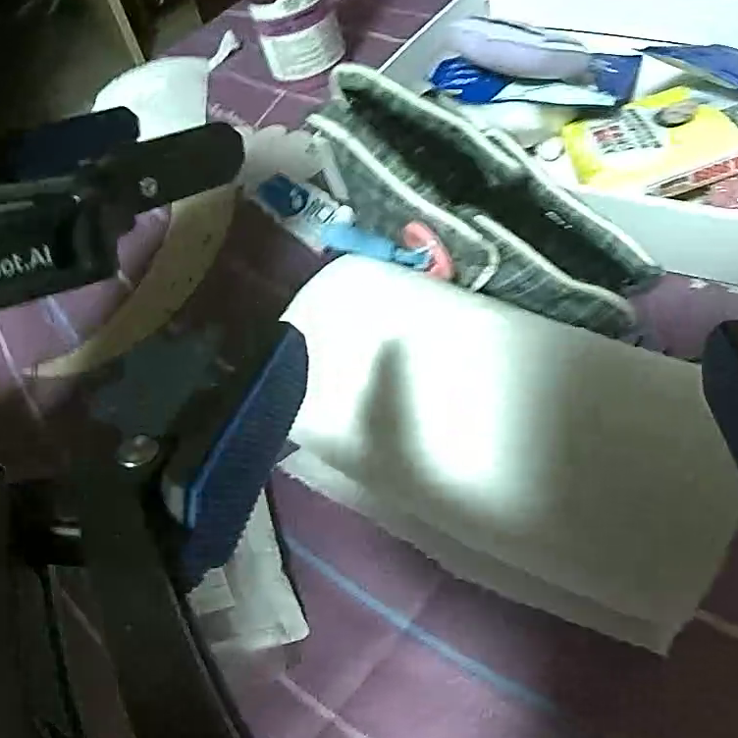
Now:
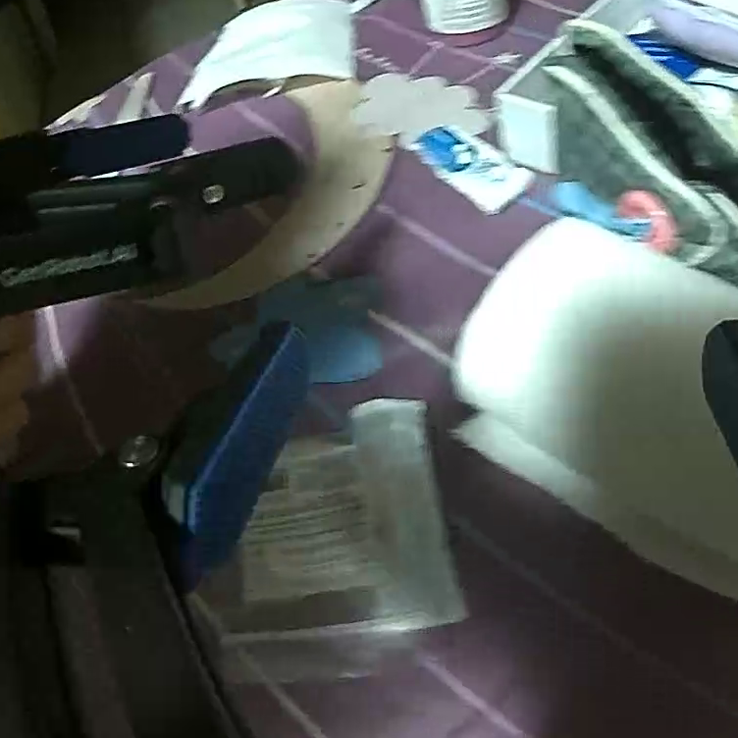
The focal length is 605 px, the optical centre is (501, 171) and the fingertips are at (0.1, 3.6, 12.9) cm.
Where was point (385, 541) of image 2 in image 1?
[234, 567]
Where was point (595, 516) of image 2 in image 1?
[402, 535]
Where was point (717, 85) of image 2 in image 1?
[520, 100]
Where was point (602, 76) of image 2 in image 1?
[363, 117]
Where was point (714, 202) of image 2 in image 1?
[479, 225]
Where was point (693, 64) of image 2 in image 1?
[498, 82]
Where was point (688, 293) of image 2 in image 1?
[479, 317]
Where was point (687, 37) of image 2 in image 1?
[485, 58]
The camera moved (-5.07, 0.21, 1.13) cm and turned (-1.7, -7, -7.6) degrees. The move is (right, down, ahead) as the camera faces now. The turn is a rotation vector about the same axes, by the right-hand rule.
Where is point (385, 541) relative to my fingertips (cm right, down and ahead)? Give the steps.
Match in image 1: (234, 567)
Lens distortion: too large to triangulate
Depth ≈ 15.8 cm
Right of the camera ≈ -3.6 cm
Down from the camera ≈ 11.3 cm
From the fingertips = (right, down, depth) - fingertips = (-3.6, 11.3, 15.8) - (0.1, 3.6, 12.9) = (-3.7, 7.7, 2.9) cm
Between the fingers? no
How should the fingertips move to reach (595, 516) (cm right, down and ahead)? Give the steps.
Match in image 1: (402, 535)
Lens distortion: too large to triangulate
Depth ≈ 15.9 cm
Right of the camera ≈ 2.8 cm
Down from the camera ≈ 10.4 cm
From the fingertips = (right, down, depth) - fingertips = (2.8, 10.4, 15.9) - (0.1, 3.6, 12.9) = (2.7, 6.8, 3.0) cm
Between the fingers? no
